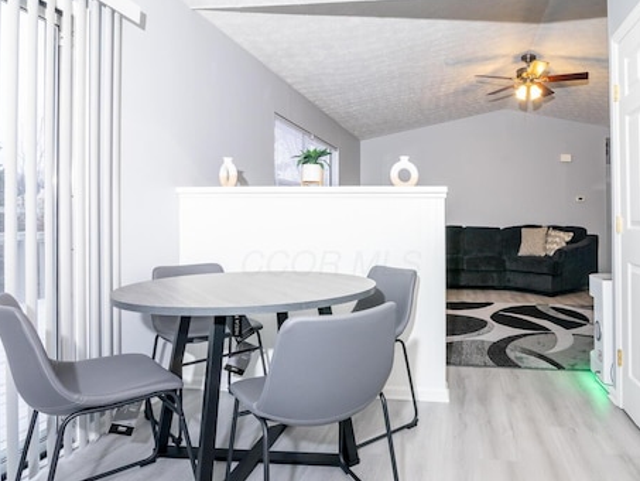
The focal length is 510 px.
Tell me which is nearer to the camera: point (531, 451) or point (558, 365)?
point (531, 451)

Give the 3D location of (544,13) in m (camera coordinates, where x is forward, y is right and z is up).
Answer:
(4.52, 1.95, 1.96)

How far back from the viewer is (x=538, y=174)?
27.2 ft

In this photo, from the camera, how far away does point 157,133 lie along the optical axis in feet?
9.57

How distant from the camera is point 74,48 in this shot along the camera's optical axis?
2.30m

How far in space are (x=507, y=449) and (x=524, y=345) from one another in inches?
77.0

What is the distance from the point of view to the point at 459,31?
4613 mm

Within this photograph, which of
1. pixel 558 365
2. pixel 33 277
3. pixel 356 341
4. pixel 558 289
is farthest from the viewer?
pixel 558 289

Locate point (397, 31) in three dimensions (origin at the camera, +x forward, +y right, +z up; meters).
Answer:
(4.31, 0.64, 1.71)

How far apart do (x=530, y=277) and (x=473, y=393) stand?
174 inches

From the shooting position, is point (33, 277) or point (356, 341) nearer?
point (356, 341)

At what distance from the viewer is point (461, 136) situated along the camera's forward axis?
861 cm

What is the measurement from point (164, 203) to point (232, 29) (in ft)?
4.99

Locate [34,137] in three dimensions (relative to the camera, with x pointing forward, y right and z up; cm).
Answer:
(206, -112, 40)

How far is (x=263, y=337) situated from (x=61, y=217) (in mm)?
1372

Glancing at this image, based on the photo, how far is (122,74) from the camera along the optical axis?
103 inches

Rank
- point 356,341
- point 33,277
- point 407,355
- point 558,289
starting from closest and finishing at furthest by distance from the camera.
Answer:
point 356,341, point 33,277, point 407,355, point 558,289

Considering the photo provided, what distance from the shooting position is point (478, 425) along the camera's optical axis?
96.2 inches

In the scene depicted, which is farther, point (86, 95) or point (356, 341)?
point (86, 95)

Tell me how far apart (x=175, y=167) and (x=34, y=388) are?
6.14 ft

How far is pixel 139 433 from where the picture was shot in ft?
8.02

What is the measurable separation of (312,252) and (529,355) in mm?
1861

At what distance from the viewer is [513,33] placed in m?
4.94
